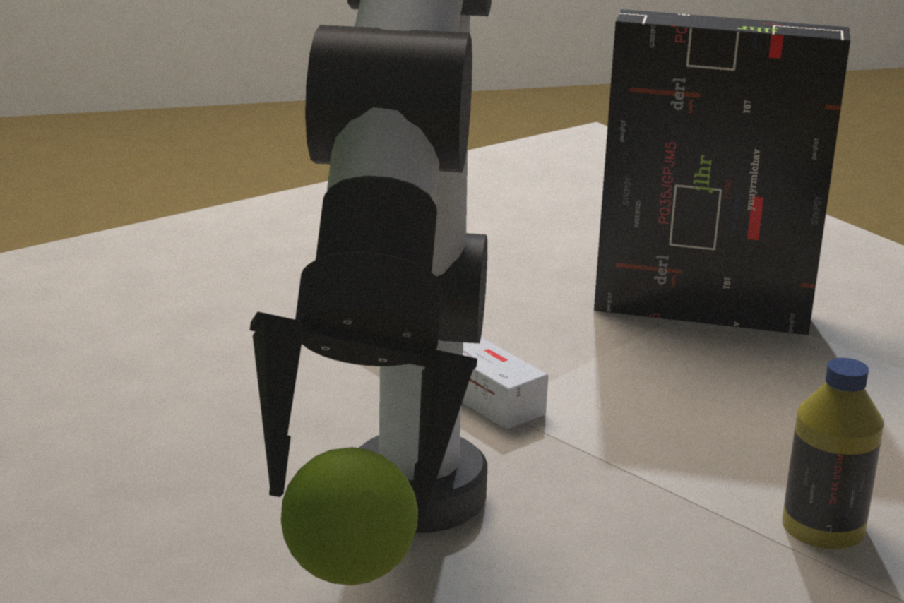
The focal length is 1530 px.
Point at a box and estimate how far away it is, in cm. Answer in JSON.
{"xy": [718, 168], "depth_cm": 145.6}
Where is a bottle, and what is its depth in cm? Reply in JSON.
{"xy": [833, 460], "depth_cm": 113.6}
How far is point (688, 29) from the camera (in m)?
1.408
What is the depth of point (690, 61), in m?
1.420
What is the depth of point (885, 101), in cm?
464.7
